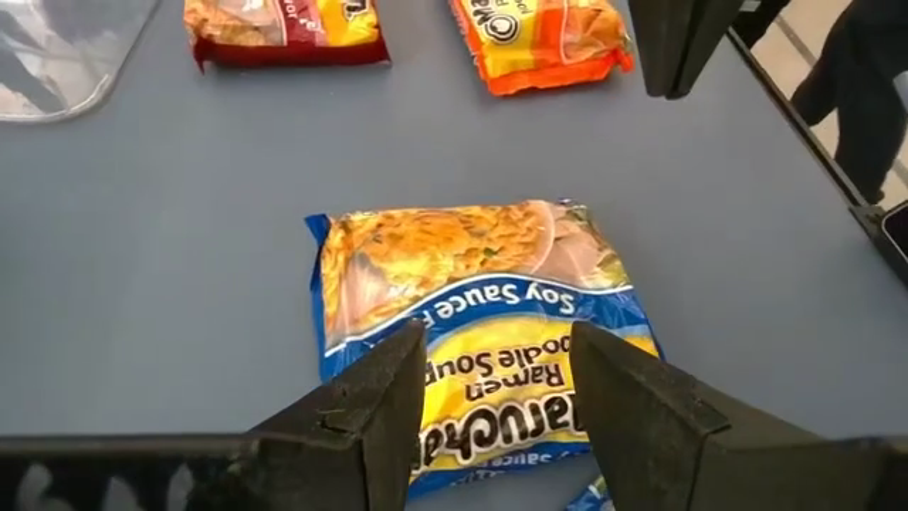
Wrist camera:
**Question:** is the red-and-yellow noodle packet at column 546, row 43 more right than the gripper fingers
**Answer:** Yep

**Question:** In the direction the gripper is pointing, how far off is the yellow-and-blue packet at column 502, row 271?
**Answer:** About 68 millimeters

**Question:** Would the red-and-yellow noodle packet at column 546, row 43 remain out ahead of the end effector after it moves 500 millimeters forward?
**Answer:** Nope

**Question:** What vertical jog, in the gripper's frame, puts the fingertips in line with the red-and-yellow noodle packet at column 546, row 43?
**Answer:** Up 85 millimeters

